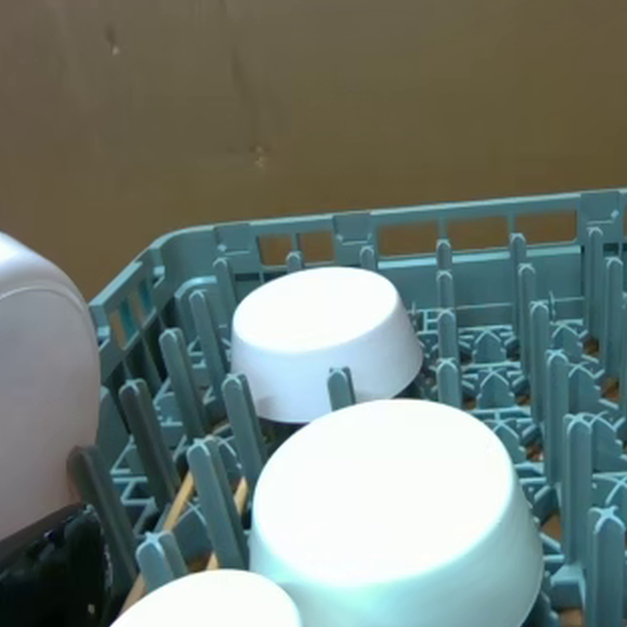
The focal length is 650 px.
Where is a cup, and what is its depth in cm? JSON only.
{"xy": [394, 543], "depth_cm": 21.0}
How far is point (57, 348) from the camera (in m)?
0.246
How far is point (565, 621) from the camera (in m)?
0.274
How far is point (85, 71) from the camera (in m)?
0.552
